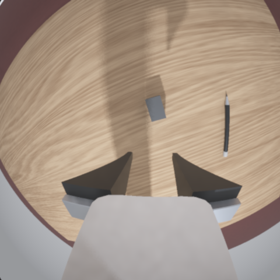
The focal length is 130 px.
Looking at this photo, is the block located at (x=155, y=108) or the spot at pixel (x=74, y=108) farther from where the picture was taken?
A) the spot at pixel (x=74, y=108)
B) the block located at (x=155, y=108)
A
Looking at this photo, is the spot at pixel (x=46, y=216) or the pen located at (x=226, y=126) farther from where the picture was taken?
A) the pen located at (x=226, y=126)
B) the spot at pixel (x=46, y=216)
B
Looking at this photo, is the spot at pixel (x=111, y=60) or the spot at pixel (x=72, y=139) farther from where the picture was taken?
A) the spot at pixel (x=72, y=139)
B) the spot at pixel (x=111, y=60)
A
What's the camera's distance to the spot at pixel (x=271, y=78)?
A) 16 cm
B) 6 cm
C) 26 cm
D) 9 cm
A
